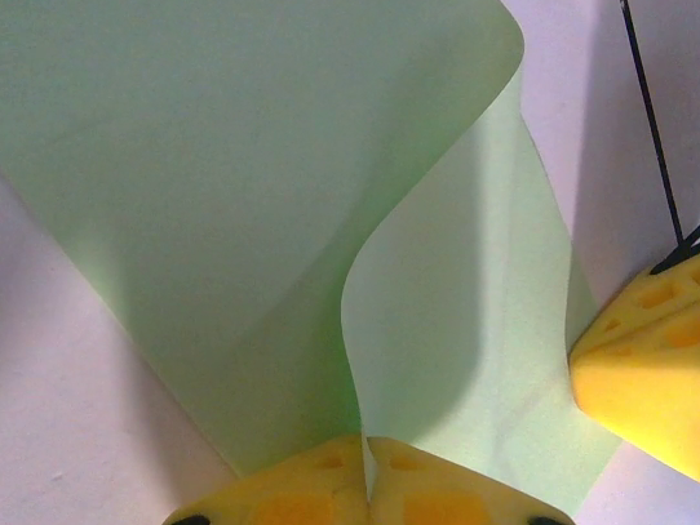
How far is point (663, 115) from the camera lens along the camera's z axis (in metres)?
0.159

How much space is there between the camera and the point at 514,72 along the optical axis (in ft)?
0.398

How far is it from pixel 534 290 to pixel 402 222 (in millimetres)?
43

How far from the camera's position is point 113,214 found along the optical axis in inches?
2.94

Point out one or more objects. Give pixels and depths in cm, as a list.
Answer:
- sheet (226,159): 8.4 cm

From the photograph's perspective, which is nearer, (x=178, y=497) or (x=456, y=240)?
(x=178, y=497)

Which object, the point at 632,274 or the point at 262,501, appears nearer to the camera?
the point at 262,501

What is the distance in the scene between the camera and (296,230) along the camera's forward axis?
0.297ft

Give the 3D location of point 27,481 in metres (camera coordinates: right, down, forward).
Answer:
(-0.044, 0.030, 0.069)

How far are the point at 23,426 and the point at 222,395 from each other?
2.8cm

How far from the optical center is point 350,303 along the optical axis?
9.6 centimetres

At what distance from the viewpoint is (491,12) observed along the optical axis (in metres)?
0.117

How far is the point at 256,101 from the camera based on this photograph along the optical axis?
0.285 feet

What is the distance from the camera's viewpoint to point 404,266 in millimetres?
103

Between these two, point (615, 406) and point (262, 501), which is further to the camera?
point (615, 406)

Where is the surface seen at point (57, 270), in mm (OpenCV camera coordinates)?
(-41, 1, 71)

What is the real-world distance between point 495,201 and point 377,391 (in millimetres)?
51

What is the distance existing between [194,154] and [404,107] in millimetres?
44
